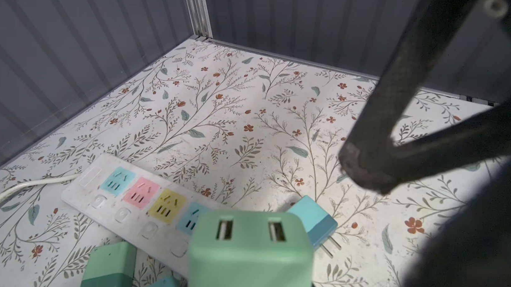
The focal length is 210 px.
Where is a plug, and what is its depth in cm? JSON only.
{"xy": [108, 276], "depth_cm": 20.9}
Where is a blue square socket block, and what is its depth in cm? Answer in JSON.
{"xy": [120, 177], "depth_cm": 27.7}
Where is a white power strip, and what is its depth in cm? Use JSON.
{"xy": [147, 209], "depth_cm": 24.6}
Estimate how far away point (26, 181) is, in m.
0.329
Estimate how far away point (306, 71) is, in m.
0.432
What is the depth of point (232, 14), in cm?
56.2
